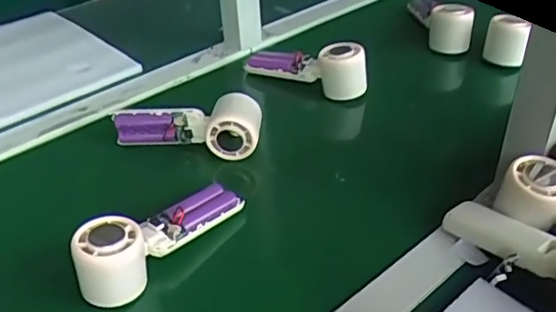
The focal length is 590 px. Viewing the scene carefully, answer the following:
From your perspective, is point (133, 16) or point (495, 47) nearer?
point (495, 47)

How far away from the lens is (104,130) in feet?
2.166

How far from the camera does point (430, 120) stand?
82.3cm

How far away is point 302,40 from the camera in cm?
94.5

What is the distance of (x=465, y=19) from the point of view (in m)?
0.797

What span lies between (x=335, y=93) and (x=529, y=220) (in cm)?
29.2

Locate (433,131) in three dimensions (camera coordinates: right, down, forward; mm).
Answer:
(225, -36, 848)

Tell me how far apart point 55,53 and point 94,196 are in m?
0.266

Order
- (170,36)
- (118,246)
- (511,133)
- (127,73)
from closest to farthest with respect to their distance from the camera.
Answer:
(118,246) → (511,133) → (127,73) → (170,36)

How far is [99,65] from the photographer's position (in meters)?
0.787

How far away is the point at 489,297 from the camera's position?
46.5cm

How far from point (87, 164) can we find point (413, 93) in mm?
431

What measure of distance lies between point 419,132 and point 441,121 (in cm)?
4.5

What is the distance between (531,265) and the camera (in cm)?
46.2

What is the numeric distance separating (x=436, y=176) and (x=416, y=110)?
0.147 m

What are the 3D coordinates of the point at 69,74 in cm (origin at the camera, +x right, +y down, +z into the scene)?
(-28.4, -11.1, 80.1)

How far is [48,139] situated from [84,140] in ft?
0.158

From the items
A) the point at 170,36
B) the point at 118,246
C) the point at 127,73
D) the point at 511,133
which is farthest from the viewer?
the point at 170,36

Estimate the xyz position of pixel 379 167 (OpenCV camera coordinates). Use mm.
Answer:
(144, 16, 837)

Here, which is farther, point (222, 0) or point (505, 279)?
point (222, 0)

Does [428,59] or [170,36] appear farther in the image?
[170,36]

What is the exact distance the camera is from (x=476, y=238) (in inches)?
20.10

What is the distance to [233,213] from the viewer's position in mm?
559
